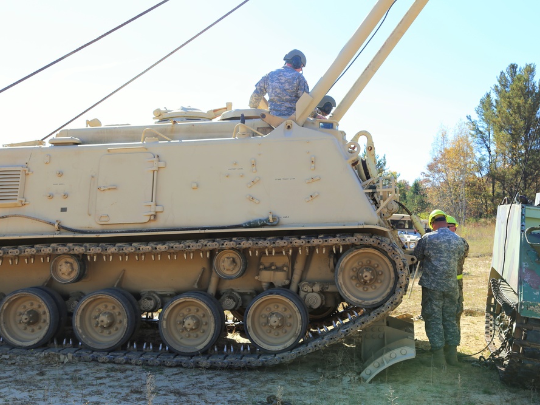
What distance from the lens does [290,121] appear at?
7.57 m

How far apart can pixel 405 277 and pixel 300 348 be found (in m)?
1.64

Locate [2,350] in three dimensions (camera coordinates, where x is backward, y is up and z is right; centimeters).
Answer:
(-769, -210, -381)

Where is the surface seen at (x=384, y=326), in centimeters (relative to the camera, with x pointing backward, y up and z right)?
(-744, -174, 160)

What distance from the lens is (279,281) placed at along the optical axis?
25.2 feet

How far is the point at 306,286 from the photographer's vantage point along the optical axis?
24.8 feet

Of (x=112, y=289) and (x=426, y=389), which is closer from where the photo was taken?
(x=426, y=389)

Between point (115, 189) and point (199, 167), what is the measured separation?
1265 millimetres

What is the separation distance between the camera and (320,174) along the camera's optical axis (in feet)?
23.9

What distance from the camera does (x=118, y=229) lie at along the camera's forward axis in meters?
7.56

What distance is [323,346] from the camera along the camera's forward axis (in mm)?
6887

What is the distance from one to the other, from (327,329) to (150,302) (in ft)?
8.74

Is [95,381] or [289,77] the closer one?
[95,381]

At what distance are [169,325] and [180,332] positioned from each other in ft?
0.62

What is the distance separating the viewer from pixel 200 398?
19.8ft

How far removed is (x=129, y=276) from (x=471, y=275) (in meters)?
11.7

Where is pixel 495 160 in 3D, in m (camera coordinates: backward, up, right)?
(-40.00, 3.16, 17.03)

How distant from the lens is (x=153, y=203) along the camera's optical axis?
7501 mm

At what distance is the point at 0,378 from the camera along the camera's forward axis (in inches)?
270

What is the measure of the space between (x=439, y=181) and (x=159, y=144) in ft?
131
